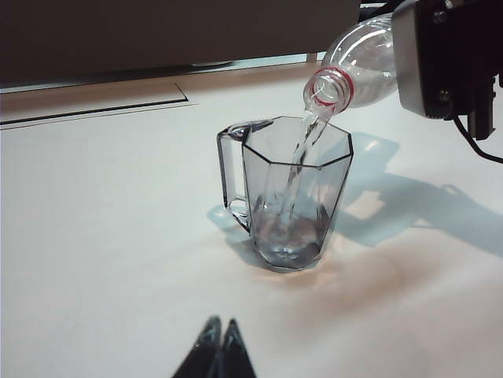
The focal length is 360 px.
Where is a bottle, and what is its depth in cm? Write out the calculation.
Position in the image: (357, 75)
Endpoints: (339, 37), (364, 105)
Size in the image = √((364 - 339)² + (105 - 37)²) = 72 px
Real size ≈ 5.3 cm
Depth = focal length · real size / size in the image = 360 · 5.3 / 72 = 26.5 cm
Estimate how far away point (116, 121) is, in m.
0.516
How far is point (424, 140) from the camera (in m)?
0.486
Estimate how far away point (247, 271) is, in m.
0.289
